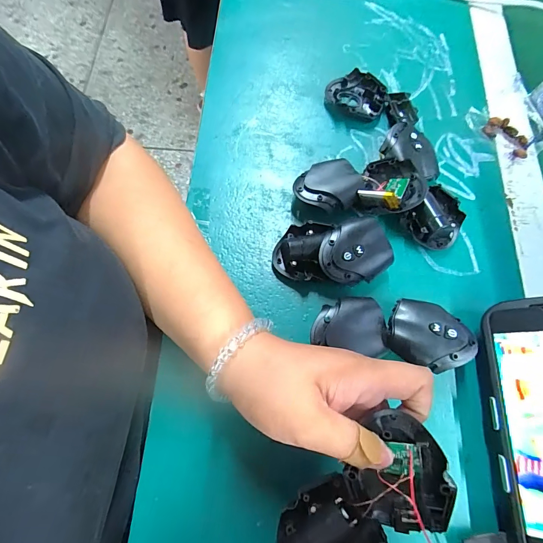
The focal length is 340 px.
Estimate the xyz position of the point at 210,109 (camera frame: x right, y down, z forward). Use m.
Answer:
(-0.064, -0.170, 0.359)

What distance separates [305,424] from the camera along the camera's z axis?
177 millimetres

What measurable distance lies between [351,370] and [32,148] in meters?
0.213

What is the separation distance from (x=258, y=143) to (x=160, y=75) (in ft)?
4.291

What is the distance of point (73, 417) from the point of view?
0.552 feet

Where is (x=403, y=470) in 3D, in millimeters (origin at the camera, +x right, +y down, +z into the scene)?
(74, 111, 194)

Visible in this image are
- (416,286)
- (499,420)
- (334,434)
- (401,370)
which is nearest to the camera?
(334,434)

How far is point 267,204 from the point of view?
0.321 metres

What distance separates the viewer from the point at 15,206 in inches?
6.63

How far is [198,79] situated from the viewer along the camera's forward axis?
1.362 meters

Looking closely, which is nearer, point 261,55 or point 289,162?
point 289,162

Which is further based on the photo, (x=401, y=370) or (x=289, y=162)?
(x=289, y=162)

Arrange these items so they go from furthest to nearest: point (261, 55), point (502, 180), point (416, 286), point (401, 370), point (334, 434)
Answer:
point (261, 55)
point (502, 180)
point (416, 286)
point (401, 370)
point (334, 434)

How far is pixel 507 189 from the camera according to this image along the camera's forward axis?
33.6cm

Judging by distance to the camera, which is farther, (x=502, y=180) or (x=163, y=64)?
(x=163, y=64)

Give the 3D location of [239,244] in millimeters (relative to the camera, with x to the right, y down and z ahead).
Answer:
(-29, -24, 309)

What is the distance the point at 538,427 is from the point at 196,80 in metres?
1.495

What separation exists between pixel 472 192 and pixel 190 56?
1.411m

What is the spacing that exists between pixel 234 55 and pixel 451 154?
0.855ft

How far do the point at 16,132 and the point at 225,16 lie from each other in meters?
0.341

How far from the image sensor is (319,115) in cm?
36.0

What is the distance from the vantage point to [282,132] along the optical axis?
13.77 inches

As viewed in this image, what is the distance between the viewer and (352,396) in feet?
0.623
